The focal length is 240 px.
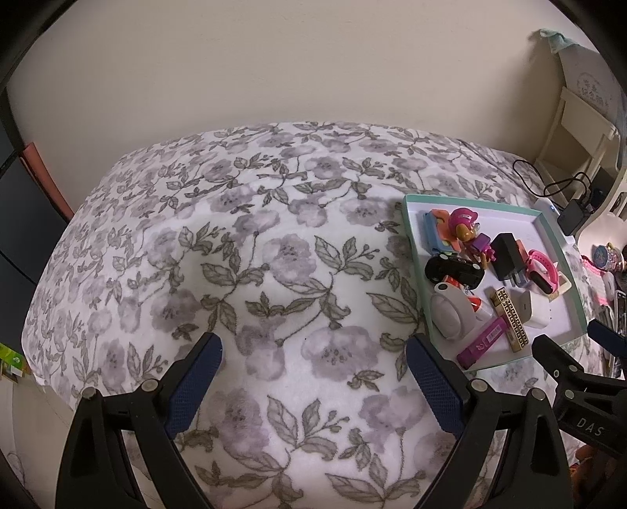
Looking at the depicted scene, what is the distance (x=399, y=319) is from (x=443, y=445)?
14.9 cm

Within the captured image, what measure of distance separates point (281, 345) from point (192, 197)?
0.304 metres

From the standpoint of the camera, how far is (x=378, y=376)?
21.3 centimetres

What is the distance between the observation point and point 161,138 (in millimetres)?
554

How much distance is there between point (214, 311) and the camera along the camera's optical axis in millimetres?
260

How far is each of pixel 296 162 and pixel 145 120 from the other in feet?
1.826

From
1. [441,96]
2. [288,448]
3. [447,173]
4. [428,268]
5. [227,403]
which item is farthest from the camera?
[441,96]

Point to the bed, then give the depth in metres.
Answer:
(274, 243), 0.306 metres

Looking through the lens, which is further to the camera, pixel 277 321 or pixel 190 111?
pixel 190 111

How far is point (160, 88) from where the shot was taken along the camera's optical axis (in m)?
0.421

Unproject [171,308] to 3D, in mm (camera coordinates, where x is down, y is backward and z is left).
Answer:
(50, -264, 179)

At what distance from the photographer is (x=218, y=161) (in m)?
0.430

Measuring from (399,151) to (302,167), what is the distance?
0.633ft

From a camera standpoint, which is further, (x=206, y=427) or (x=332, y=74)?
(x=332, y=74)

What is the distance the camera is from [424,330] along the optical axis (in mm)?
233

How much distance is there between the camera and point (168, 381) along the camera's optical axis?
69mm

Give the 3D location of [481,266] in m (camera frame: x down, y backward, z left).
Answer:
(-0.003, -0.228, -0.195)

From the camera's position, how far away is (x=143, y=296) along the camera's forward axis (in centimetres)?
27.6
